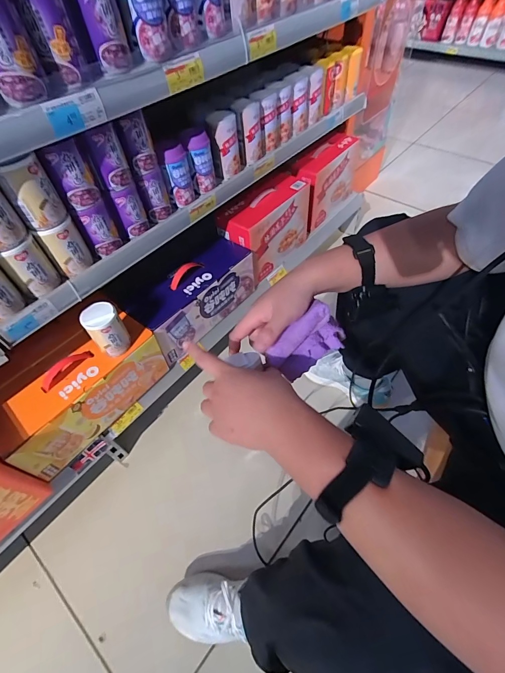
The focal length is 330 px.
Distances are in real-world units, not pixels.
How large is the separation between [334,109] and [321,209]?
0.884ft

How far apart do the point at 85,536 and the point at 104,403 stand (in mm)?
307

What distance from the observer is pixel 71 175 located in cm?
48.5

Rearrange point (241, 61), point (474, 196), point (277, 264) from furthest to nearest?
point (277, 264) → point (241, 61) → point (474, 196)

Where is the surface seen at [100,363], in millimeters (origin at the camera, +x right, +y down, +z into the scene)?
(-312, 55, 668)

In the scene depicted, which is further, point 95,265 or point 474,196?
point 95,265

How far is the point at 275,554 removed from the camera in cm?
71.1

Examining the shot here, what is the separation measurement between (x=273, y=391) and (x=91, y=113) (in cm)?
44.9

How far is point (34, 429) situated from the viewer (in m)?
0.58

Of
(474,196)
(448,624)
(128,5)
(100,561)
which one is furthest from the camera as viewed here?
(100,561)

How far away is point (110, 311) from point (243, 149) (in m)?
0.48

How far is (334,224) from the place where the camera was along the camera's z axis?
44.62 inches

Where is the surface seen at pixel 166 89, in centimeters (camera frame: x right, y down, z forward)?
(-13.2, -38.1, 50.2)

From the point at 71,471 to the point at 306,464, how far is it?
619 millimetres

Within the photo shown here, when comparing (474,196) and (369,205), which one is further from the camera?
(369,205)

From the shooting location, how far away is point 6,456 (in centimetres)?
55.0

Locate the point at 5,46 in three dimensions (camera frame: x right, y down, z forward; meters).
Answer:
(-0.273, -0.322, 0.360)

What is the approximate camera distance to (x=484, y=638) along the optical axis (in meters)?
0.20

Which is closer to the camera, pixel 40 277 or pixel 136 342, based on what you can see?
pixel 40 277

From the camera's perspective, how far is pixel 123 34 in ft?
1.45

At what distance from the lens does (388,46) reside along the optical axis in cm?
114.7

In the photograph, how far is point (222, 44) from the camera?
1.788ft

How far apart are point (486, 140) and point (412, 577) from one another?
2361 millimetres
